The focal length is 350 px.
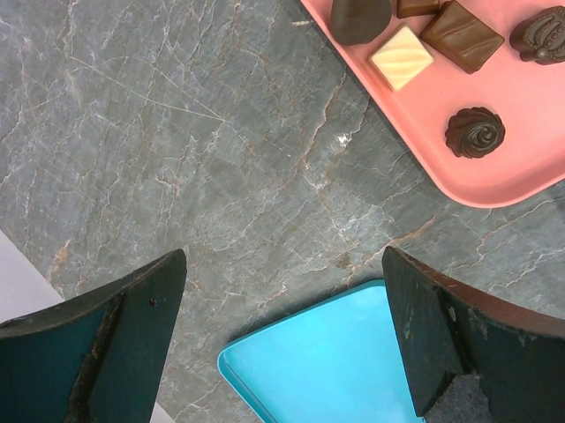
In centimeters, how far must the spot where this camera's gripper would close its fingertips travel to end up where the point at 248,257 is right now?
13.0

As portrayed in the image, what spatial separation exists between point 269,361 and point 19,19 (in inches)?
13.12

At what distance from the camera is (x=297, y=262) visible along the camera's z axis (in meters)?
0.264

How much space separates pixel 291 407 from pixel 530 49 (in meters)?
0.326

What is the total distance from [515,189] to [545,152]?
2.5 centimetres

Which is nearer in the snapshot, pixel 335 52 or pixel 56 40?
pixel 335 52

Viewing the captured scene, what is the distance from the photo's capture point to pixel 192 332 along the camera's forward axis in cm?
32.5

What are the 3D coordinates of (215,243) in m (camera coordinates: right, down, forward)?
(-0.058, 0.025, 0.278)

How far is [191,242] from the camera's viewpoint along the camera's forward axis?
0.285 meters

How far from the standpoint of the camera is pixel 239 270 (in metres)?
0.282

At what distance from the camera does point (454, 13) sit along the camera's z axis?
166 mm

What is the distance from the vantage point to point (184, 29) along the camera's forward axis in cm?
22.2

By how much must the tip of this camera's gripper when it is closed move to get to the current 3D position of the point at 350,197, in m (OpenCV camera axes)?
(0.044, -0.029, 0.085)

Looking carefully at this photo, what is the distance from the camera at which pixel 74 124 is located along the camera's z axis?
0.273 meters

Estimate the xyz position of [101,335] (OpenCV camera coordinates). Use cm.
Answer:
(-4.4, 2.9, 8.2)

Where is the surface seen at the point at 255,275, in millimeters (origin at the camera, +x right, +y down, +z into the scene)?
(-26, 50, 280)

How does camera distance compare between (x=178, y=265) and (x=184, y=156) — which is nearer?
(x=178, y=265)

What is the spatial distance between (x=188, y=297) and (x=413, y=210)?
205 mm

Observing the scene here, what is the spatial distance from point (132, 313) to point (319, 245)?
170mm

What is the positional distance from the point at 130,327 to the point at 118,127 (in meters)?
0.211

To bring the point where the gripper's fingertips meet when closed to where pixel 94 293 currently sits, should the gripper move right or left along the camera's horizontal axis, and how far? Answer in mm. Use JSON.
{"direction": "left", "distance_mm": 52}

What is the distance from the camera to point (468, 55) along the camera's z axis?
0.172 meters

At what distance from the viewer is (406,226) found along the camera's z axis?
9.08 inches

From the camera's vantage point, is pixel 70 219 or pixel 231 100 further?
pixel 70 219

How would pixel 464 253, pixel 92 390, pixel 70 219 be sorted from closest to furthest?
pixel 92 390 → pixel 464 253 → pixel 70 219

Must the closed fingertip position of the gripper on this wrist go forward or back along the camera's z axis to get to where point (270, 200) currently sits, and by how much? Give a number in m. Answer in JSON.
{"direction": "forward", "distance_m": 0.102}

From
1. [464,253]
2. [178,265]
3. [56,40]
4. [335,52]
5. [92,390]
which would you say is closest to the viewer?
[92,390]
